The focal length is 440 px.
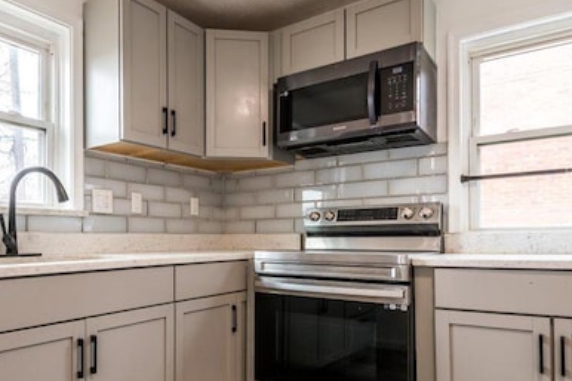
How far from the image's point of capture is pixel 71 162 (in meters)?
2.23

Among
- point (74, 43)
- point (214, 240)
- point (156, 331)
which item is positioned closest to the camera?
point (156, 331)

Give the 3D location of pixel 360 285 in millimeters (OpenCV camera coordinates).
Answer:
(323, 429, 2046)

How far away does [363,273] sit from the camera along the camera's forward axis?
2041 millimetres

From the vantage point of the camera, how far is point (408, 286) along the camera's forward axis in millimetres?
1977

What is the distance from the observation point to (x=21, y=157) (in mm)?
2096

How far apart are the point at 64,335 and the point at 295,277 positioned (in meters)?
1.13

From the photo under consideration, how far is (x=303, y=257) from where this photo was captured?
2.19 m

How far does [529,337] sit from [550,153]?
103 cm

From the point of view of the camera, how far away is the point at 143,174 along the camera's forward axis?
264 centimetres

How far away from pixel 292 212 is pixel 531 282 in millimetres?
1461

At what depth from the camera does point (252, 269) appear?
7.99ft

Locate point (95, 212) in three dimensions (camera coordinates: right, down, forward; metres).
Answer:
(-1.05, 0.12, 2.30)

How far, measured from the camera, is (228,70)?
2.76 meters

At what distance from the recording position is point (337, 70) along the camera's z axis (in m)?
2.54

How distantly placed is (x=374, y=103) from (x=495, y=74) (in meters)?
0.72

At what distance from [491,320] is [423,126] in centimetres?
98

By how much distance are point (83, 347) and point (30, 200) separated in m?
0.96

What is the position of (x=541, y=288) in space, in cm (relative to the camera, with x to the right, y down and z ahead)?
(94, 37, 182)

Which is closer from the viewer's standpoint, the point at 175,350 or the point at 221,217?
the point at 175,350

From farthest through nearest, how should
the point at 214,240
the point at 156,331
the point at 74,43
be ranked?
the point at 214,240 > the point at 74,43 > the point at 156,331

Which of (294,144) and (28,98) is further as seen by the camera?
(294,144)
